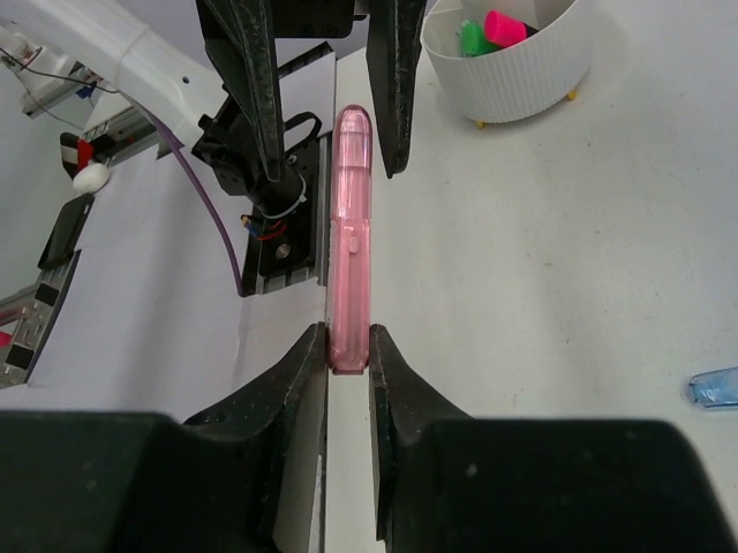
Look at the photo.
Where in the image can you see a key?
Can't see any key.
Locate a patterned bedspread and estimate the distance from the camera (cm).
No patterned bedspread in this image.
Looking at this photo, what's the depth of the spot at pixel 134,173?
84.1 cm.
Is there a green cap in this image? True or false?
True.
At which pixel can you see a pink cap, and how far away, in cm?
504,25, 35.5 cm
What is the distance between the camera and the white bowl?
39.4 cm.
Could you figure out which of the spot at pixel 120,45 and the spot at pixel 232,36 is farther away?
The spot at pixel 120,45.
